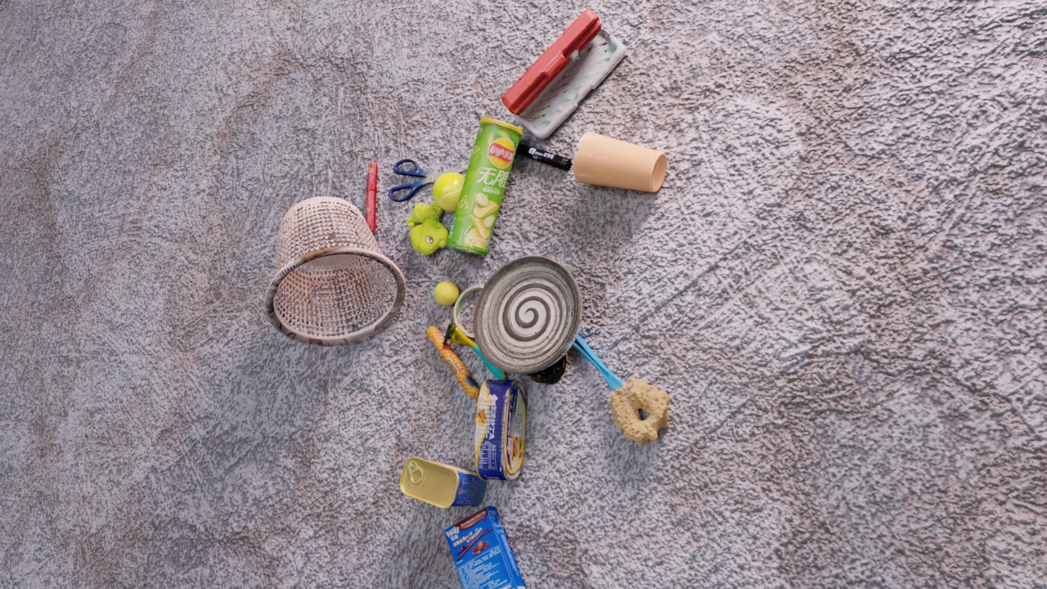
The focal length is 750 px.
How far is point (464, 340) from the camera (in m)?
1.164
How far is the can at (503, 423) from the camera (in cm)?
110.1
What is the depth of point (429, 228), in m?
1.278
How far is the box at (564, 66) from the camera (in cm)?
120.7
